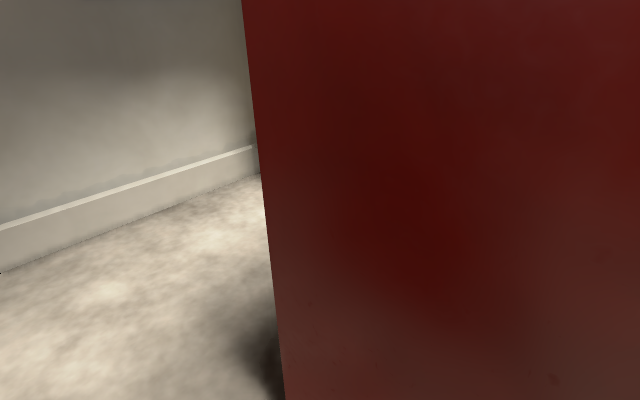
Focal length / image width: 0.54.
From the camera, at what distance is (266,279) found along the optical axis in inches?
54.08

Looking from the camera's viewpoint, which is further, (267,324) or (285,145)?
(267,324)

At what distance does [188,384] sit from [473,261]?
36.67 inches

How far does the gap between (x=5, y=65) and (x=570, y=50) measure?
1.831 metres

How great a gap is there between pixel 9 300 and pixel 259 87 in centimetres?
144.5

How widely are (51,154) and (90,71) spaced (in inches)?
16.02

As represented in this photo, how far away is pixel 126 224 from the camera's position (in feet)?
5.837

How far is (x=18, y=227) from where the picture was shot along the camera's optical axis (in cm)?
144.9

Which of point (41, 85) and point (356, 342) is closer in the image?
point (356, 342)

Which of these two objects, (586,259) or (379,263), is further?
(379,263)

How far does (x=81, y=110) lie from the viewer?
5.210ft

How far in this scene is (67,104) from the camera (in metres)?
1.543

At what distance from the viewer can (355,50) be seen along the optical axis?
14.48 inches

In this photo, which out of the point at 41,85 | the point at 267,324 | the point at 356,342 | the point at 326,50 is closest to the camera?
the point at 326,50

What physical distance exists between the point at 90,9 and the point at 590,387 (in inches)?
77.78

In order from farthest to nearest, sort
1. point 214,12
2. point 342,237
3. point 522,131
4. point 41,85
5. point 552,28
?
point 214,12, point 41,85, point 342,237, point 522,131, point 552,28

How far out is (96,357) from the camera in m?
1.071

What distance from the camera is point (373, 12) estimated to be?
1.114 feet

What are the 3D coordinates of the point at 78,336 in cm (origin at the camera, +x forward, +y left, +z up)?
(114.6, 78.8, -44.5)

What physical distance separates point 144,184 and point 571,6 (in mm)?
1881

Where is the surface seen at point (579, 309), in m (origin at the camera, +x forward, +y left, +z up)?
(0.310, -0.229, -0.097)

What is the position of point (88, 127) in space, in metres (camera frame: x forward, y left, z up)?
(1.628, 1.073, 0.336)

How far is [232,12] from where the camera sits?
1.992m
